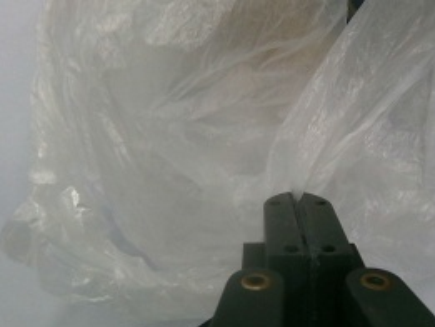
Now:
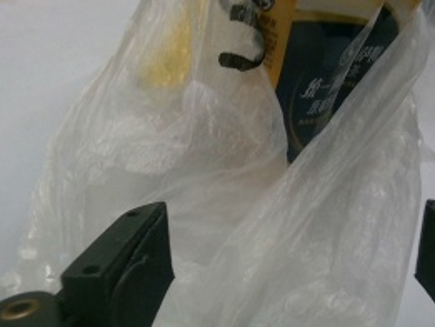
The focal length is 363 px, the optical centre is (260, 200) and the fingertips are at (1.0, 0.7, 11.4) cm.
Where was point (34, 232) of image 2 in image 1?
[44, 149]
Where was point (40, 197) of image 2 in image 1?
[43, 102]
